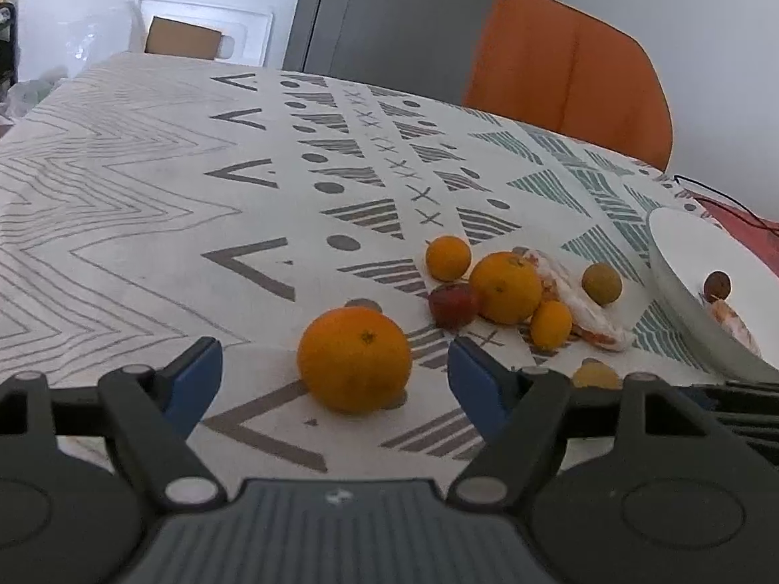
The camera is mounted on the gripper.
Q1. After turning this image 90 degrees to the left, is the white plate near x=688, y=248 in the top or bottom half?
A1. Top

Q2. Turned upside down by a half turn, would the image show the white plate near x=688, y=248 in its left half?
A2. Yes

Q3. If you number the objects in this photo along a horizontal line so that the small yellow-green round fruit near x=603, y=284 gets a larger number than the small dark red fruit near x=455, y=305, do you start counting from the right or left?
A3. Left

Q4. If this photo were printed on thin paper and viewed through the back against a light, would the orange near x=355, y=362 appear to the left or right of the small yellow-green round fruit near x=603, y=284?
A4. Right

